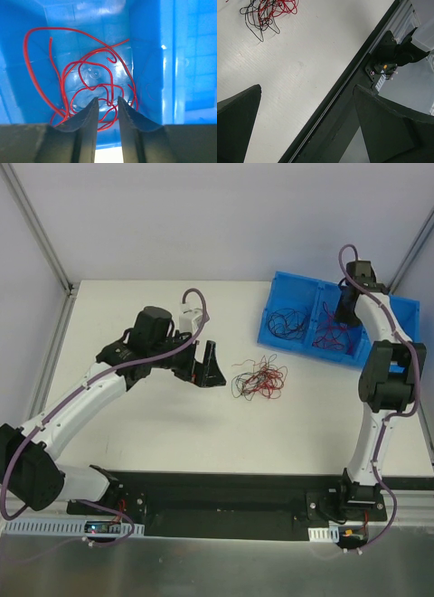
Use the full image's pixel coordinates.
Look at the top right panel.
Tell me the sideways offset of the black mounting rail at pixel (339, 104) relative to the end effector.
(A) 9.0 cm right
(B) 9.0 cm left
A
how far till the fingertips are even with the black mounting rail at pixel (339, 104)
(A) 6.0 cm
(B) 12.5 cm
B
